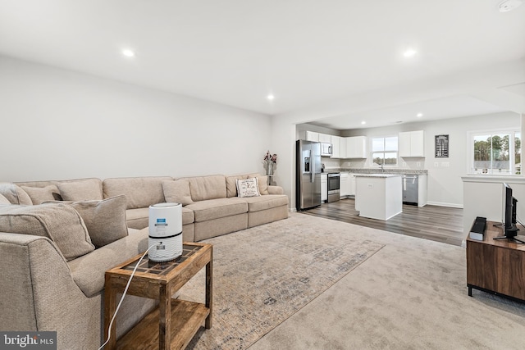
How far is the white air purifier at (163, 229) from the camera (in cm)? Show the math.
Endpoints: (166, 202), (165, 262)
Real size ~ 34.4 cm
Size in pixels = sqrt((166 - 165)**2 + (262 - 202)**2) = 60 px
Focal length ~ 230 px
Depth = focal length * real size / size in pixels = 230 * 34.4 / 60 = 131.9 cm
